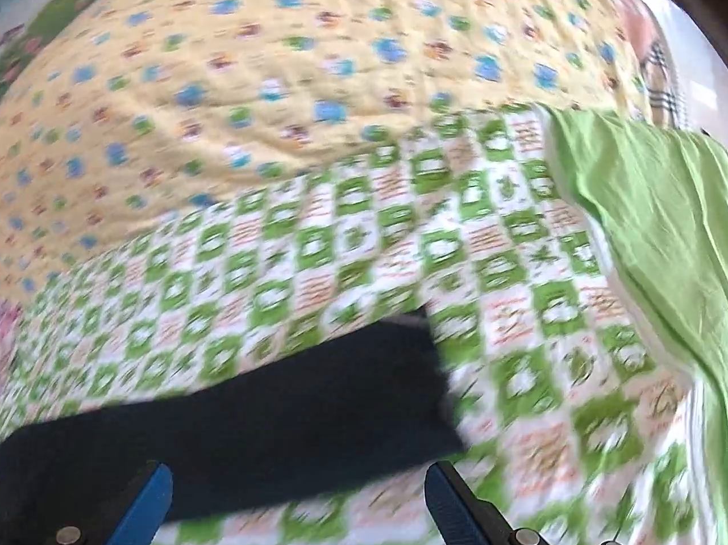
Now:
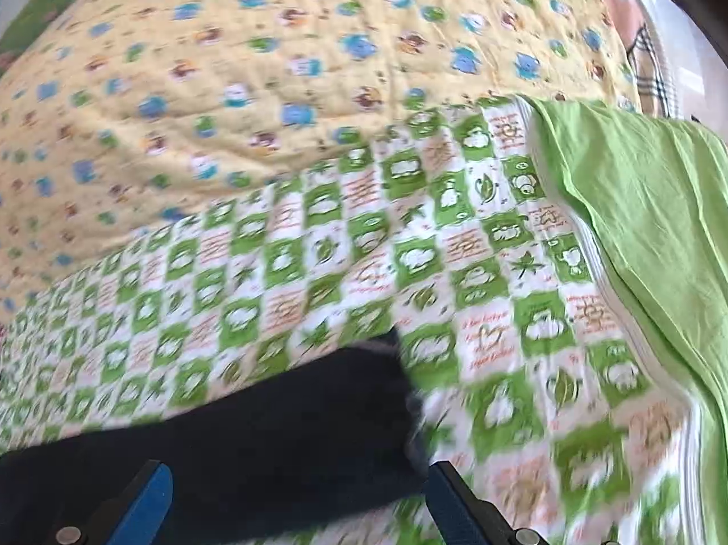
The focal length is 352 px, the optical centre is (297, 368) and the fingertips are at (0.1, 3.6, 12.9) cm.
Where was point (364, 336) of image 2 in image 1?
[395, 313]
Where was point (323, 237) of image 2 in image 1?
[353, 225]
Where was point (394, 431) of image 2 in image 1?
[426, 395]
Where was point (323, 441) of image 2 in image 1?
[359, 405]
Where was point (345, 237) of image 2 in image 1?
[374, 226]
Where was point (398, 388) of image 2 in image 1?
[429, 358]
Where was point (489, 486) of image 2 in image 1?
[513, 449]
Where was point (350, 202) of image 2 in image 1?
[379, 195]
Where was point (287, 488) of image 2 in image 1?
[324, 449]
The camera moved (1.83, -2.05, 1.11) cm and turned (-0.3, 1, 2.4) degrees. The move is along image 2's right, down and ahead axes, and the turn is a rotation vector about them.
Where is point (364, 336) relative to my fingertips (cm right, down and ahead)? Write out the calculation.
Match in image 1: (395, 313)
Lens distortion: small
Corrected for the turn = (395, 313) rotated by (0.3, -1, -2.4) degrees = (386, 307)
Disparity in y = 307 − 336 = -29 px
Pixels from centre = 307 − 368 = -61 px
Depth = (focal length × move down − pixels from centre × move ahead) ÷ disparity = (352 × (-2.05) − (-61) × 1.11) ÷ (-29) = (-721.6 − (-67.71)) ÷ (-29) = -653.89 ÷ (-29) = 22.5 cm
Right of the camera = (x − centre x) × depth ÷ focal length = (364 − 297) × 22.5 ÷ 352 = 4.3 cm
Down from the camera = (y − centre y) × depth ÷ focal length = (336 − 368) × 22.5 ÷ 352 = -2.0 cm
Offset = (right, down, depth) − fingertips = (4.3, -2.0, 22.5) − (0.1, 3.6, 12.9) = (4.2, -5.6, 9.6) cm
Is that point where the fingertips would close? no
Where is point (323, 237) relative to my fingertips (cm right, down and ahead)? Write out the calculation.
Match in image 1: (353, 225)
Lens distortion: too large to triangulate
Depth ≈ 29.6 cm
Right of the camera ≈ 2.3 cm
Down from the camera ≈ -11.6 cm
Offset = (right, down, depth) − fingertips = (2.3, -11.6, 29.6) − (0.1, 3.6, 12.9) = (2.2, -15.2, 16.7) cm
Is that point where the fingertips would close? no
